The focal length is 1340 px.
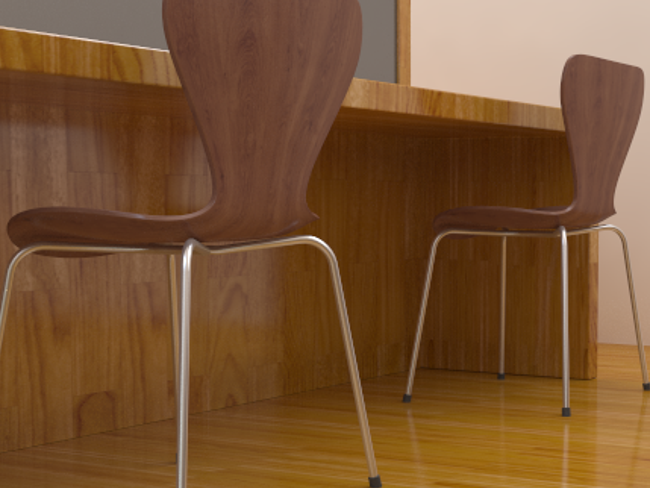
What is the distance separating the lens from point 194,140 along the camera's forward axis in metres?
2.60

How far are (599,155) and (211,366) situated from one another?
87cm

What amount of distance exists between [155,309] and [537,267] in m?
0.98

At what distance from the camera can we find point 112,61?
5.86ft

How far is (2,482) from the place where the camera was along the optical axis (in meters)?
1.99

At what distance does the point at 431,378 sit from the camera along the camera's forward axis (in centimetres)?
308

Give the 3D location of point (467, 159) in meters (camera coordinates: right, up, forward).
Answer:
(0.34, 0.20, 3.18)

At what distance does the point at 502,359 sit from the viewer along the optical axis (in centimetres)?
303

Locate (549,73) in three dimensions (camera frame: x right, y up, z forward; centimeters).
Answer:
(65, 50, 388)

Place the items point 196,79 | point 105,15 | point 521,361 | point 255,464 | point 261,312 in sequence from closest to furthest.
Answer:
point 196,79 → point 255,464 → point 105,15 → point 261,312 → point 521,361

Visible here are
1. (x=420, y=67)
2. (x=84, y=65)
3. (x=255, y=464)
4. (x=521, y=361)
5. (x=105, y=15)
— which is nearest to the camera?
(x=84, y=65)

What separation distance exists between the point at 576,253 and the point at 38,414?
1293mm

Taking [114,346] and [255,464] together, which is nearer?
[255,464]

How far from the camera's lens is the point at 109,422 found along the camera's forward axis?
2.42 meters

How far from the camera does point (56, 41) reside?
67.3 inches

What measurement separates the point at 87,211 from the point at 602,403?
4.41 ft

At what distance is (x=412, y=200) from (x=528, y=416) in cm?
85

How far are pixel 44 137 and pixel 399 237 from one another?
1094mm

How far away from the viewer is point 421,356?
129 inches

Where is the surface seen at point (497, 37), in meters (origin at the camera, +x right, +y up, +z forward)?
(0.51, 0.61, 3.98)

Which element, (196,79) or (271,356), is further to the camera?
(271,356)

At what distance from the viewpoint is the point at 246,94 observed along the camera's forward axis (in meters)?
1.68
